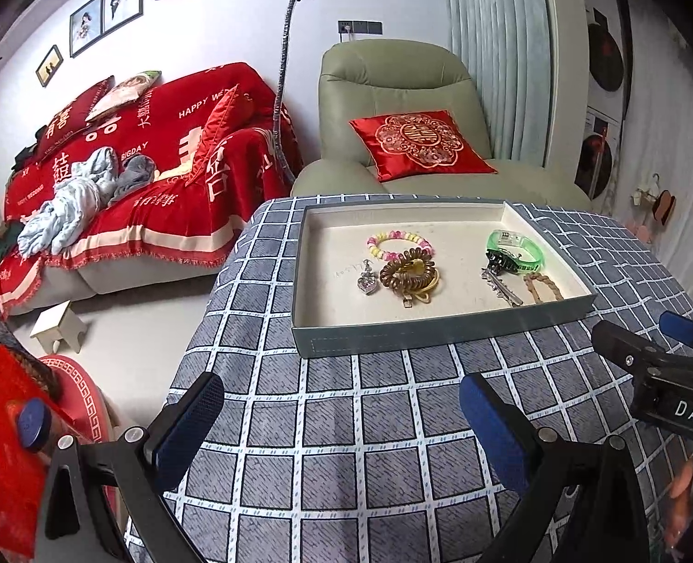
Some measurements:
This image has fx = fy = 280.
* **more distant of pixel [557, 130] / pixel [476, 412]:** pixel [557, 130]
* **more distant of pixel [191, 131] / pixel [270, 478]:** pixel [191, 131]
* **more distant of pixel [190, 154] / pixel [214, 341]:** pixel [190, 154]
* **estimated depth of pixel [237, 313] (meters):** 0.249
* **pixel [237, 313]–pixel [191, 131] distance (meters):** 1.342
* **est. distance pixel [476, 412] to pixel [557, 130] (meters):** 1.399
* **straight-line distance pixel [270, 478] to pixel [214, 341] (meters):** 0.127
